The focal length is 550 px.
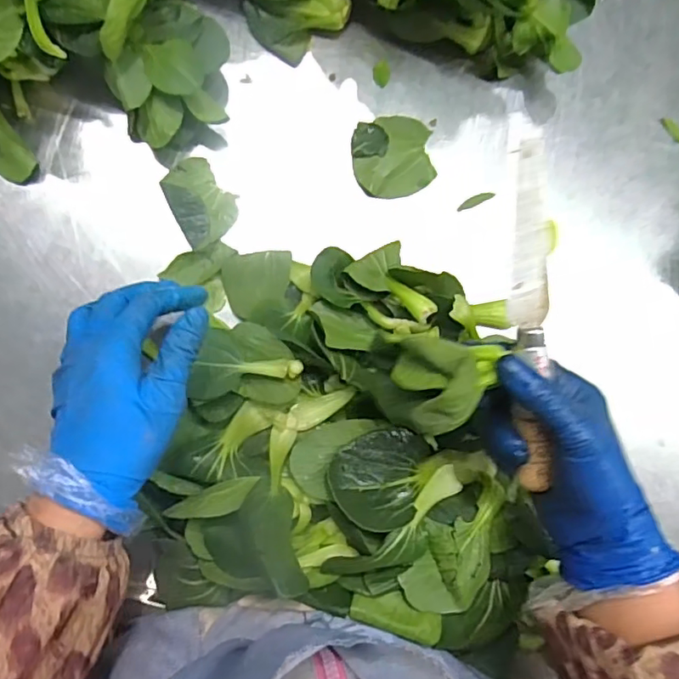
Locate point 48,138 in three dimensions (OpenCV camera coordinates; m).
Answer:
(-0.206, -0.142, 0.390)

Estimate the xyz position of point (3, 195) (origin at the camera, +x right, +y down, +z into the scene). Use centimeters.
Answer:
(-23.3, -10.0, 38.3)

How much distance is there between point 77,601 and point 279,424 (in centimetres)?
15.4

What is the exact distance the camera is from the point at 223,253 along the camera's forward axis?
400 mm

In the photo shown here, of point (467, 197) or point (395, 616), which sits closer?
point (395, 616)

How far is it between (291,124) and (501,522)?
0.33 m

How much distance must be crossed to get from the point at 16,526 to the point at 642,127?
0.50 metres

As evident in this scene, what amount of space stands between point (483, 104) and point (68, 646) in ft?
1.44

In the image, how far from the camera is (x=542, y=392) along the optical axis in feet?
0.94

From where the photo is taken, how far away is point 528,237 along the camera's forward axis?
0.972 feet

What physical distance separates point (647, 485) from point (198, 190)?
0.41 meters

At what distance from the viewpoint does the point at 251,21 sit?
1.311 ft

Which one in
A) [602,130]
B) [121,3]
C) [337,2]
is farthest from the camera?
[602,130]

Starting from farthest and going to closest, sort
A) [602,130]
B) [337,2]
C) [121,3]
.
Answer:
[602,130] → [337,2] → [121,3]

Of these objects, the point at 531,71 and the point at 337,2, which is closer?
the point at 337,2

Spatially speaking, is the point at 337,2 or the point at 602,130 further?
the point at 602,130

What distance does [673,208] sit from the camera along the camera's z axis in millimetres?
440

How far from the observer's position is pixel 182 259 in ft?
1.31

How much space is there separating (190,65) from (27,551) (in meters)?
0.29

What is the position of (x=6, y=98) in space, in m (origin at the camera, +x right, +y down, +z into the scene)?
(-0.230, -0.167, 0.381)

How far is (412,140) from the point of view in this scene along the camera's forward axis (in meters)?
0.42

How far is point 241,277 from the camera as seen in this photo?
0.39m

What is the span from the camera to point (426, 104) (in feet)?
1.39
